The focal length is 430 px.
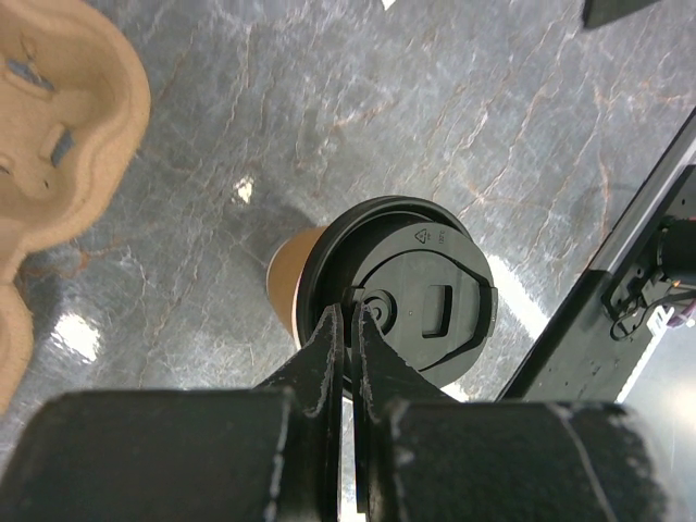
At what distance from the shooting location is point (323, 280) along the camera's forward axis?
0.16 m

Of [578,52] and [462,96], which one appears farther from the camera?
[578,52]

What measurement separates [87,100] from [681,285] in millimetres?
564

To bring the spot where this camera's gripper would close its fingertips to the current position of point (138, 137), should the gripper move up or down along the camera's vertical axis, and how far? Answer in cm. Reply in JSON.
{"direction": "up", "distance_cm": 7.2}

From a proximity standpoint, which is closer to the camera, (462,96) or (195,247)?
(195,247)

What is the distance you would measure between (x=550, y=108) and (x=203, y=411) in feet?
1.29

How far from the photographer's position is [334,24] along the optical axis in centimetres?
26.1

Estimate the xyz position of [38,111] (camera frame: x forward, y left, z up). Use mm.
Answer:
(198, 148, 71)

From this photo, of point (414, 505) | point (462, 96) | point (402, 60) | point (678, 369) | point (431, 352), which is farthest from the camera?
point (678, 369)

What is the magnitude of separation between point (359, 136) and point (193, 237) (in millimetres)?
122

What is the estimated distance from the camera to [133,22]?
213 mm

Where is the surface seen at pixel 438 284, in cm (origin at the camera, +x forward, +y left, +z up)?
(16.8, -3.3, -0.9)

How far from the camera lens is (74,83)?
0.645 feet

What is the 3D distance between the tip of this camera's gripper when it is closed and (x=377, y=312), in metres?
0.01

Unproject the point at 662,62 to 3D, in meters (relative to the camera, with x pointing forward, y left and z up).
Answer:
(0.421, -0.308, 0.200)

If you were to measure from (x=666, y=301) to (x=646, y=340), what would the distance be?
48mm

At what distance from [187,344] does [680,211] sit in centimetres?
49.3

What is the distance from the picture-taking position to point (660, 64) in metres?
0.42

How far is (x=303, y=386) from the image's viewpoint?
0.08 meters

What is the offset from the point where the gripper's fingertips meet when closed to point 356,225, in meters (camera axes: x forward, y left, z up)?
(0.013, -0.002, 0.033)

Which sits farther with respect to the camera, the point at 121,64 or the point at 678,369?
the point at 678,369

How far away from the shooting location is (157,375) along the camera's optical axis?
235 millimetres

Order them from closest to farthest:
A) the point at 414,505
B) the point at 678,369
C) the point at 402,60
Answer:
the point at 414,505 < the point at 402,60 < the point at 678,369

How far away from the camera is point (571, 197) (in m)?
0.38

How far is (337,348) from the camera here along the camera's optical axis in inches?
4.15

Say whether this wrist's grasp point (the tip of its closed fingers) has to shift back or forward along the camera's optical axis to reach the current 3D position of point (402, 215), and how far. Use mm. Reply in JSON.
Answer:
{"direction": "forward", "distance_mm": 22}

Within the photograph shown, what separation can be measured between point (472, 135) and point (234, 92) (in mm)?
176
